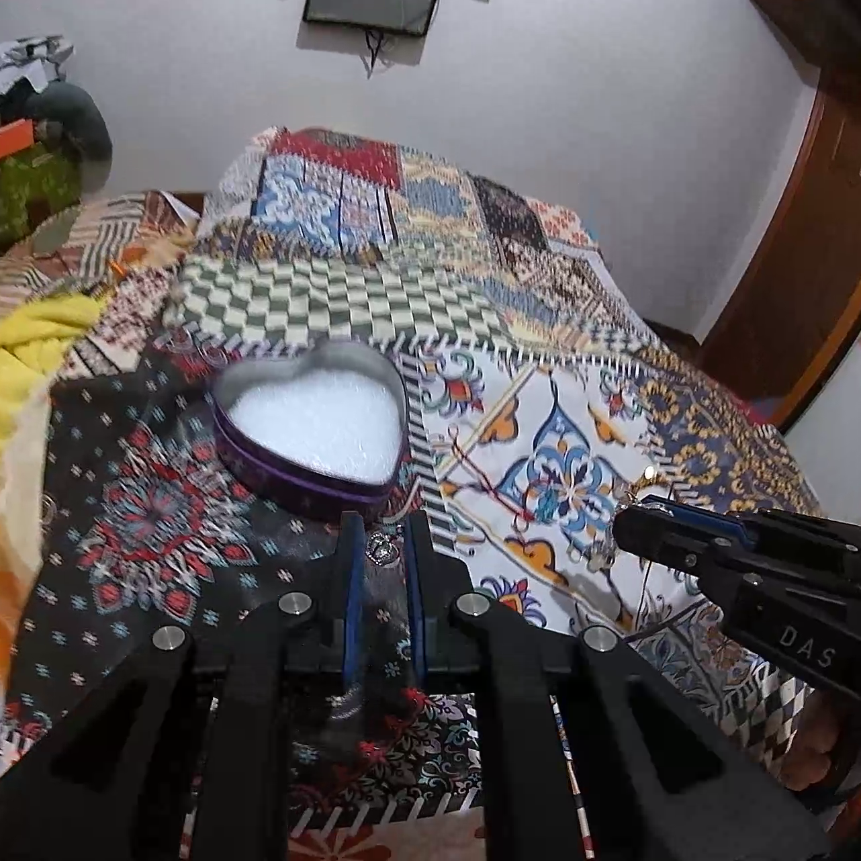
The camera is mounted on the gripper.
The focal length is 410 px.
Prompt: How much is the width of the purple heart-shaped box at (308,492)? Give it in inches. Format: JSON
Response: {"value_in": 3.5}

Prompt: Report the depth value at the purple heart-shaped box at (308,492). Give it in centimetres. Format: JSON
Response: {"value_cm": 17.4}

